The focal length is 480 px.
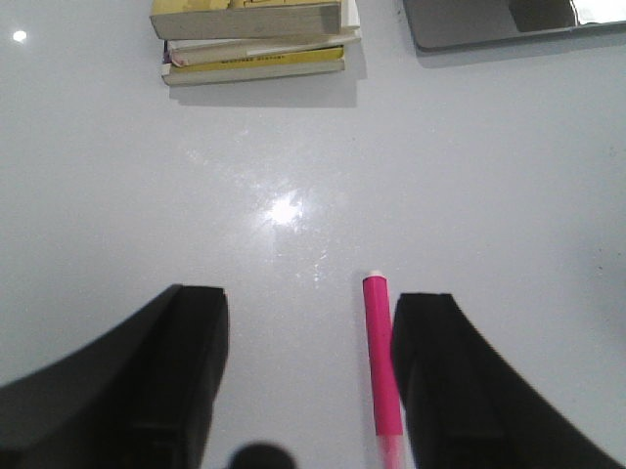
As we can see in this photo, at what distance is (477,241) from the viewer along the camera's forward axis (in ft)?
1.08

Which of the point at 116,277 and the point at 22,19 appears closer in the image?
the point at 116,277

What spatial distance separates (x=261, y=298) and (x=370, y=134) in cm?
15.3

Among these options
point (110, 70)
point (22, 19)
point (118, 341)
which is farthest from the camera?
point (22, 19)

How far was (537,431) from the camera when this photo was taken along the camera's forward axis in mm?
72

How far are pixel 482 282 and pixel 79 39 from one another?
1.338ft

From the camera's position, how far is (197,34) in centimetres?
37.7

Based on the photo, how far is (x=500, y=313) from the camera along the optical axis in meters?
0.31

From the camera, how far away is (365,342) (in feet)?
1.00

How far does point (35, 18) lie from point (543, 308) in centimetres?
50.7

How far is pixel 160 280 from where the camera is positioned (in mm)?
332

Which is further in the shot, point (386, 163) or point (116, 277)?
point (386, 163)

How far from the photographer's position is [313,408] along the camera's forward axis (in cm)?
28.8

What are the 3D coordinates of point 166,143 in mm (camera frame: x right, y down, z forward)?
(-118, -56, 386)

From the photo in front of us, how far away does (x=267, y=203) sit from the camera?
0.35m

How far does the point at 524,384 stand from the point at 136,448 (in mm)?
65

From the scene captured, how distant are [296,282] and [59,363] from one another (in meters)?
0.25

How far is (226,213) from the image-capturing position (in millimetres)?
353

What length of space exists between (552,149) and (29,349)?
38.9 centimetres

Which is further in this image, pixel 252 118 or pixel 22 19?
pixel 22 19

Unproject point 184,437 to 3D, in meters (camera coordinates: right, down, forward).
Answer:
(-0.021, 0.036, 0.077)

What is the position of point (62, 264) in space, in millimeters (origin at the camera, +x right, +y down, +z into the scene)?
(-178, 37, 342)

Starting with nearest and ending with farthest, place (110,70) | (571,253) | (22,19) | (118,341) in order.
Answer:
(118,341) → (571,253) → (110,70) → (22,19)
